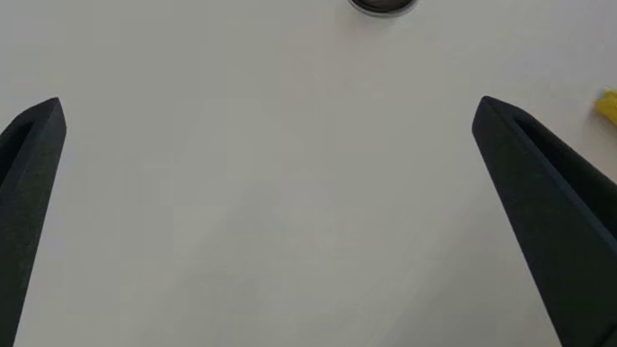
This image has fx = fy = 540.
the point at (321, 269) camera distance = 0.223 metres
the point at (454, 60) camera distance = 0.255 metres
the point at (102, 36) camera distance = 0.268 metres
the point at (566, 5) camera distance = 0.263 metres
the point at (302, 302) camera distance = 0.218 metres
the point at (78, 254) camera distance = 0.227 metres
